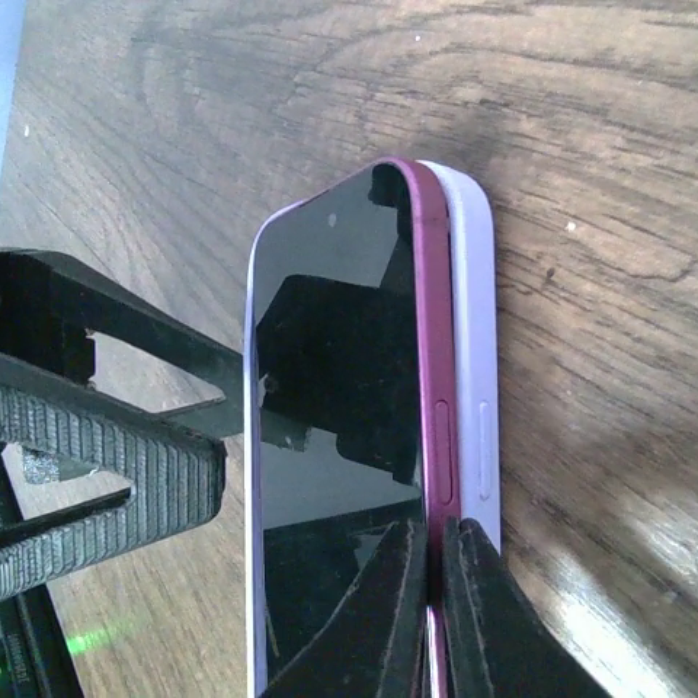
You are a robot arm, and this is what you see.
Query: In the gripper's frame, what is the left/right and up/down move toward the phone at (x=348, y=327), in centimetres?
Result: Left by 1.7cm, then up by 2.7cm
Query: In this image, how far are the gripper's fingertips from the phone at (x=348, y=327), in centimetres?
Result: About 4.6cm
